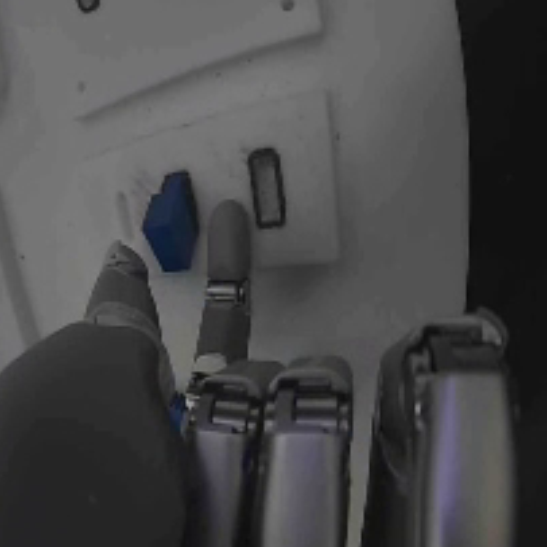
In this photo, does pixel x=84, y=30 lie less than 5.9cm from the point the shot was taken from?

No.

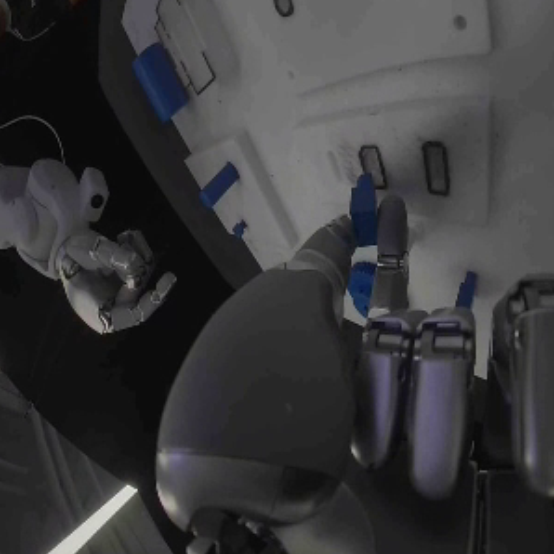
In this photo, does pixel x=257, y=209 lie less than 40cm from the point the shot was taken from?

Yes.

